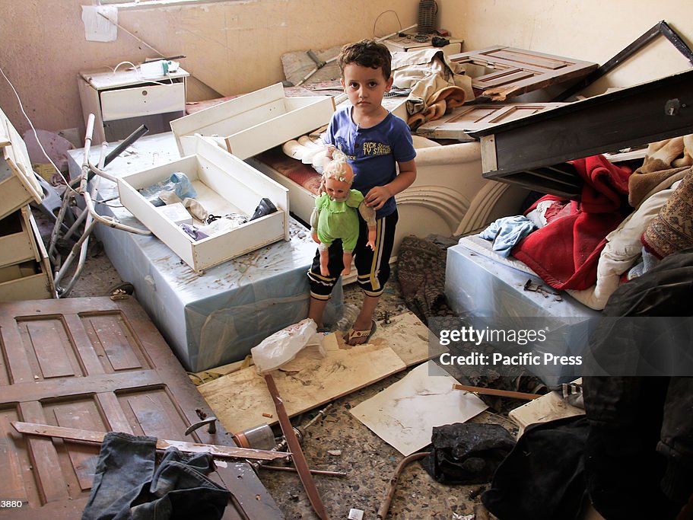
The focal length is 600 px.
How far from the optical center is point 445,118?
3686 mm

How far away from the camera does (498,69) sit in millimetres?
4181

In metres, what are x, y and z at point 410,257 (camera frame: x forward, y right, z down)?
(3.28, 0.35, -0.01)

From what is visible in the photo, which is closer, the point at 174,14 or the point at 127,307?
the point at 127,307

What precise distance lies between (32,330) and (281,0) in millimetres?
3092

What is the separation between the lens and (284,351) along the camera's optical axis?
2.54m

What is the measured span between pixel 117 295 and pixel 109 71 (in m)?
1.94

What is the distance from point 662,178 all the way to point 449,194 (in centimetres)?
122

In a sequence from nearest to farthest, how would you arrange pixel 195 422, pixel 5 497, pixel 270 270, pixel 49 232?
pixel 5 497, pixel 195 422, pixel 270 270, pixel 49 232

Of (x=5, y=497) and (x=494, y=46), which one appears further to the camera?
(x=494, y=46)

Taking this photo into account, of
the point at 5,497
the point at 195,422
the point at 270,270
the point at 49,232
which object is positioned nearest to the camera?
the point at 5,497

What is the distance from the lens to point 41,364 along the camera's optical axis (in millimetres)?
2271

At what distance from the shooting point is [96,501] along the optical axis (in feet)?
5.52

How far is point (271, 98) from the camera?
365cm

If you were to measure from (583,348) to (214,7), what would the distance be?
3.39m

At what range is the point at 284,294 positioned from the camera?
8.67 ft

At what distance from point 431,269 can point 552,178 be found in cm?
91

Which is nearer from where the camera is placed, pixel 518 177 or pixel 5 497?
pixel 5 497

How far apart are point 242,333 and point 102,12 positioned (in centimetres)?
257

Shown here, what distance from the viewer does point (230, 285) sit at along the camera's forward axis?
8.15 ft

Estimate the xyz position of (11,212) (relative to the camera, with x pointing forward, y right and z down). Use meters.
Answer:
(2.53, -1.40, -0.20)

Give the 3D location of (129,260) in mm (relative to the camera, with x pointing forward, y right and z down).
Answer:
(2893, -1041, 4)

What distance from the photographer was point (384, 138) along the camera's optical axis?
7.63 feet
